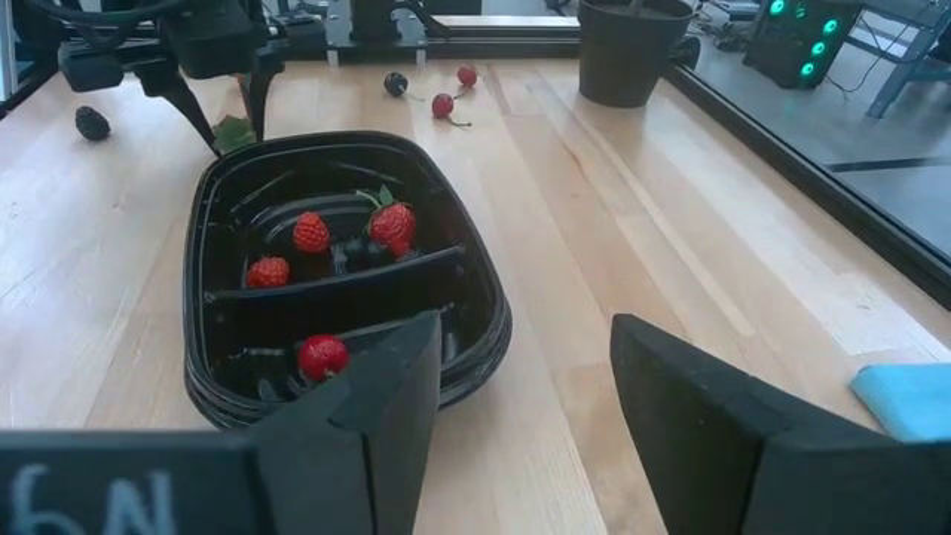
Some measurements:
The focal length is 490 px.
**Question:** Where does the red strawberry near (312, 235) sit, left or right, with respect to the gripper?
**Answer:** I'm going with left.

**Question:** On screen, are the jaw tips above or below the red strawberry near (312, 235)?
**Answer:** The jaw tips appear below the red strawberry near (312, 235) in the frame.

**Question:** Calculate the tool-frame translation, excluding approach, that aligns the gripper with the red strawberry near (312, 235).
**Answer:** Shift 11.8 centimeters to the left and 3.7 centimeters down.

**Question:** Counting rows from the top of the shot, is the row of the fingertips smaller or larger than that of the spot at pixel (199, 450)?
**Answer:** The row number is smaller for the fingertips.

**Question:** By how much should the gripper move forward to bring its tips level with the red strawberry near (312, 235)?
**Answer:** About 21.0 centimeters, forward only.

